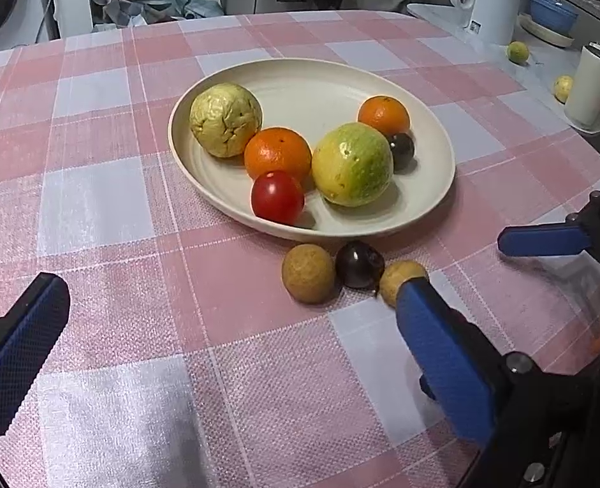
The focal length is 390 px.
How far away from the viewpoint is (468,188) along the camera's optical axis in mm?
332

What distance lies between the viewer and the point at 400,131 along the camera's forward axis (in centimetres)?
32.4

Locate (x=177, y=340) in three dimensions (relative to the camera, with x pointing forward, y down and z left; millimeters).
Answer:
(214, 57, 68)

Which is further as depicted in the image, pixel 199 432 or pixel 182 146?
pixel 182 146

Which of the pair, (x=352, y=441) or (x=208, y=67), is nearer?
(x=352, y=441)

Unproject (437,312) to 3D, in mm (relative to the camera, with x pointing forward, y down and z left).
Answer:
(102, 20, -37)

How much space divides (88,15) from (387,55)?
4.000ft

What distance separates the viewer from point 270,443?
18.6 cm

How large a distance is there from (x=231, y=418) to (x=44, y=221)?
0.193 m

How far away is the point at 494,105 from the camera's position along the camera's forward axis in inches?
17.42

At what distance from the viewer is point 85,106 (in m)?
0.339

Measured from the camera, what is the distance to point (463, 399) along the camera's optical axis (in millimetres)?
81

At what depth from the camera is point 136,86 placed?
0.372 metres

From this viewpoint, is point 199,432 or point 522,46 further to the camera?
point 522,46

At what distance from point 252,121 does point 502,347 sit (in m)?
0.241

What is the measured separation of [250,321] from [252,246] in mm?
57

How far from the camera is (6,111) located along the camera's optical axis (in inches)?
12.59

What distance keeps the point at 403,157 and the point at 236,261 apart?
16.2cm

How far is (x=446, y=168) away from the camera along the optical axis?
0.994ft

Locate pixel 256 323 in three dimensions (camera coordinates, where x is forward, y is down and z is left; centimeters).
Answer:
(22.9, 4.8, 2.4)

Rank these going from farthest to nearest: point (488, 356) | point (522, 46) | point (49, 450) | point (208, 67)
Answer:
1. point (522, 46)
2. point (208, 67)
3. point (49, 450)
4. point (488, 356)

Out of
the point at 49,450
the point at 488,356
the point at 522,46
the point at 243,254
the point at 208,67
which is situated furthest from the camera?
the point at 522,46

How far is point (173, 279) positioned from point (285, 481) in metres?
0.141
